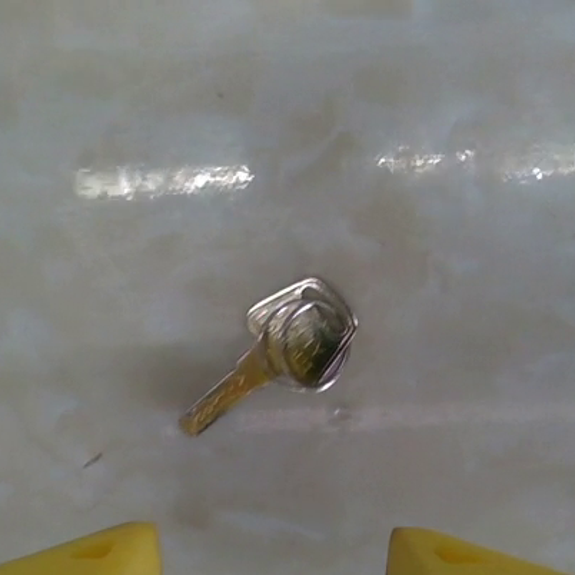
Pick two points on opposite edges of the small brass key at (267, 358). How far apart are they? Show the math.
Real size ≈ 4.0 cm
Opposite edges: (209, 390), (353, 313)
Size in pixels = sqrt((353 - 209)^2 + (390 - 313)^2) = 163 px
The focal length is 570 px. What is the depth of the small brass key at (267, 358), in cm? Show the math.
Depth = focal length * real size / size in pixels = 570 * 4.0 / 163 = 14.0 cm
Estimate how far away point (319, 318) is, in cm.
13.5
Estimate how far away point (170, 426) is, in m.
0.15
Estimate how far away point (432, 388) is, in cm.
13.9
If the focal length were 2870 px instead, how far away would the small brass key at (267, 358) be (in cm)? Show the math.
Depth = focal length * real size / size in pixels = 2870 * 4.0 / 163 = 70.4 cm
